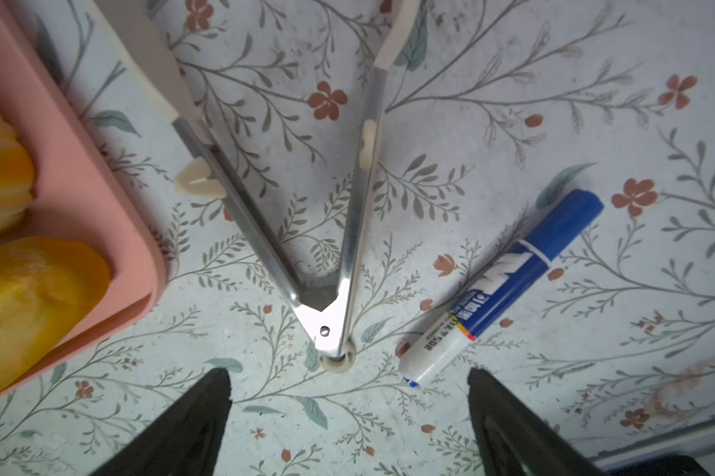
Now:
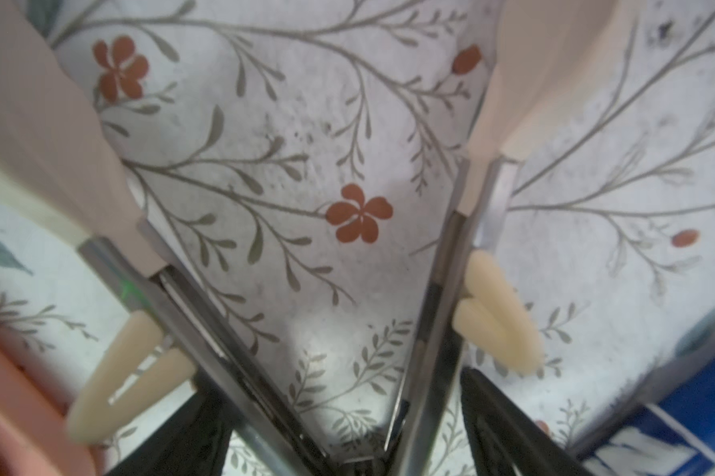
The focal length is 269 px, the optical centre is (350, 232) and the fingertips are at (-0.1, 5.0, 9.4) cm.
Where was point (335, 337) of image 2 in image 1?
[312, 185]
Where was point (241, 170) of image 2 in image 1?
[260, 72]
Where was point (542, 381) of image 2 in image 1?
[446, 223]
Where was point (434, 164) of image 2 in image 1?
[371, 69]
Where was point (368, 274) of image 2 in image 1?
[333, 141]
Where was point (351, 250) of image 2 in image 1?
[322, 124]
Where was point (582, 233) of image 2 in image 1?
[465, 115]
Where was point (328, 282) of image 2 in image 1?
[309, 146]
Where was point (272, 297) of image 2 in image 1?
[275, 155]
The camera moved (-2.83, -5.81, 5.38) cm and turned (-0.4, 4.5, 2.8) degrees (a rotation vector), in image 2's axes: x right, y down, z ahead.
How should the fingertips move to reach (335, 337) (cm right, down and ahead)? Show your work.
Match in image 1: (312, 185)
Lens distortion: small
Without the rotation = (312, 185) rotated by (0.4, -4.5, -2.8) degrees = (288, 185)
Disparity in y = 185 − 337 = -152 px
Pixels from centre = 185 − 232 = -47 px
Depth = (focal length × move down − pixels from centre × move ahead) / disparity = (269 × (-5.81) − (-47) × 5.38) / (-152) = (-1562.89 − (-252.86)) / (-152) = -1310.03 / (-152) = 8.6 cm
Right of the camera ≈ -0.5 cm
Down from the camera ≈ 3.2 cm
Offset = (right, down, depth) − fingertips = (-0.5, 3.2, 8.6) − (-0.1, 5.0, 9.4) = (-0.4, -1.8, -0.8) cm
Between the fingers? no
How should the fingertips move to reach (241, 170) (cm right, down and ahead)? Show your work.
Match in image 1: (260, 72)
Lens distortion: small, but non-square pixels can throw off triangulation
Depth ≈ 8.0 cm
Right of the camera = (x − centre x) × depth / focal length = (241 − 350) × 8.0 / 269 = -3.2 cm
Down from the camera = (y − centre y) × depth / focal length = (170 − 232) × 8.0 / 269 = -1.8 cm
Offset = (right, down, depth) − fingertips = (-3.2, -1.8, 8.0) − (-0.1, 5.0, 9.4) = (-3.1, -6.8, -1.4) cm
Between the fingers? no
